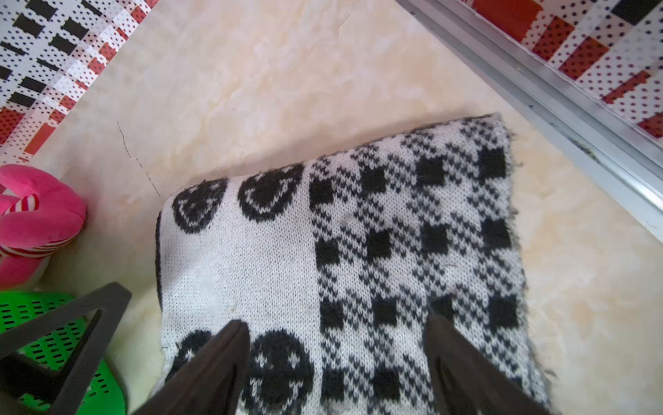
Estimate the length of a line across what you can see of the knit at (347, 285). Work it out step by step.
Real span ~ 30.9 cm
Edges: (162, 313), (521, 260)
Apparent span = sqrt((521 - 162)**2 + (313 - 260)**2) = 363 px
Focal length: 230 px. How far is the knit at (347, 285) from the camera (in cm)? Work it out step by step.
Depth = focal length * real span / apparent span = 230 * 30.9 / 363 = 19.6 cm
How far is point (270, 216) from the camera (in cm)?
19.5
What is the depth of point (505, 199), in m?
0.161
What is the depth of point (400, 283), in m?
0.168
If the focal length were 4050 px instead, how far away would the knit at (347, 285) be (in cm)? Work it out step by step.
Depth = focal length * real span / apparent span = 4050 * 30.9 / 363 = 344.8 cm
